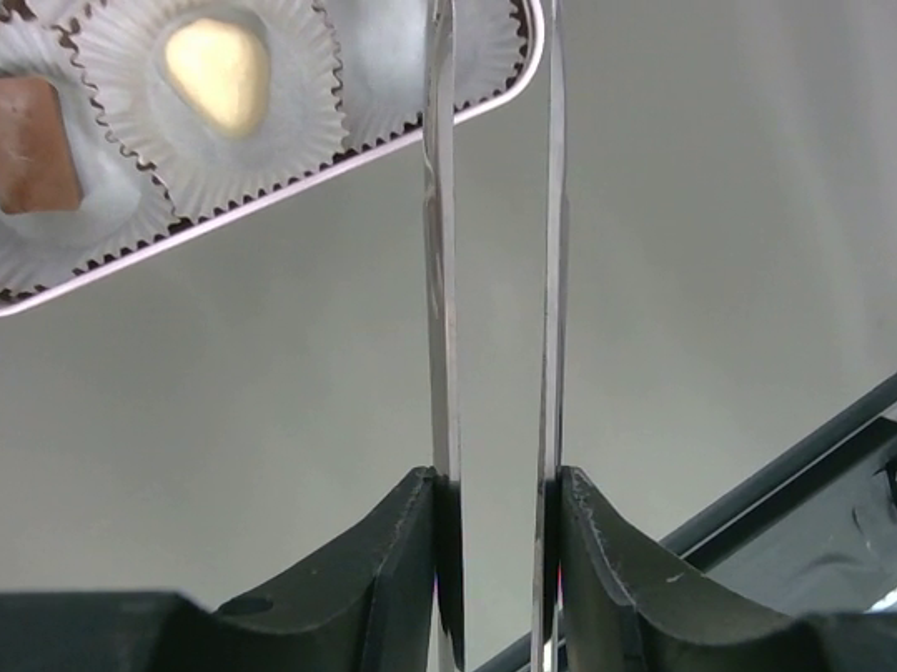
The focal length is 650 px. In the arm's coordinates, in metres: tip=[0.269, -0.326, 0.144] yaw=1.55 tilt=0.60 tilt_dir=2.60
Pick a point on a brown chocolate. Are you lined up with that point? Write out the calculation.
Brown chocolate: at (15, 115)
Where the gripper would land, going straight down: (400, 345)
Gap right in the image ~ -0.107 m
Gap up in the image ~ 0.084 m
Image right, in the arm's axes = (cos(yaw), sin(yaw)) = (cos(1.55), sin(1.55)) = (0.021, 1.000)
Image up, in the arm's axes = (-sin(yaw), cos(yaw)) = (-1.000, 0.021)
Move = gap right * image right + gap up * image up = -0.107 * (0.021, 1.000) + 0.084 * (-1.000, 0.021) = (-0.086, -0.105) m
New position = tip + move = (0.269, -0.326) + (-0.086, -0.105) = (0.183, -0.431) m
Length of the move = sqrt((-0.086)**2 + (-0.105)**2) = 0.136 m
Lined up (within 0.02 m)? 0.136 >= 0.02, so no
